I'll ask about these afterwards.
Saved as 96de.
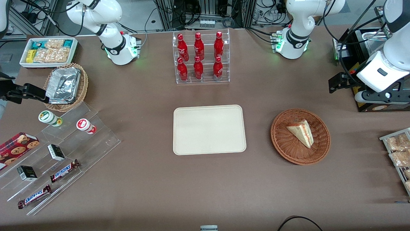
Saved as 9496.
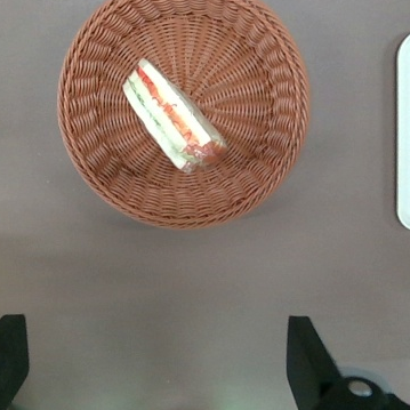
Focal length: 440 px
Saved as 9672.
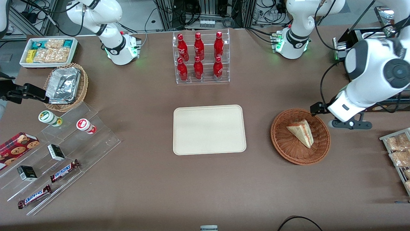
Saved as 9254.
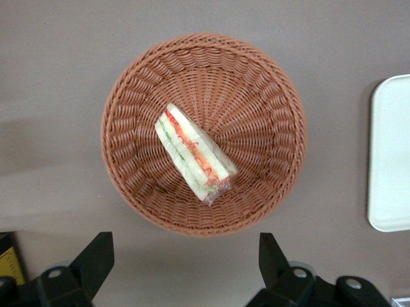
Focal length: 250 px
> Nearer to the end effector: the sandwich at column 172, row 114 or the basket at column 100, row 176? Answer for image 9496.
the sandwich
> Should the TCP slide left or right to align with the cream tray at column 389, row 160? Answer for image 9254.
right
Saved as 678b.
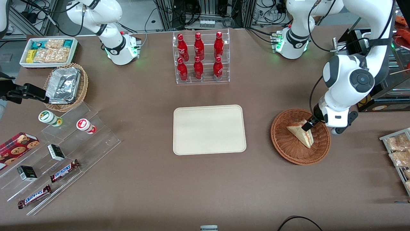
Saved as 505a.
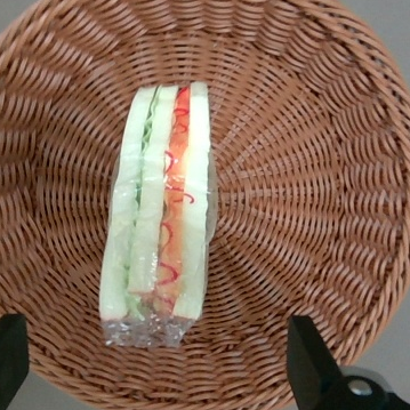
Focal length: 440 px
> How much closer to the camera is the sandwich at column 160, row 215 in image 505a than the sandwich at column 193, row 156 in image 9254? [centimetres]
9.1 cm
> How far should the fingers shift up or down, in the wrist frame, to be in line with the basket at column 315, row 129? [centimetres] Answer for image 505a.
up: 6.3 cm
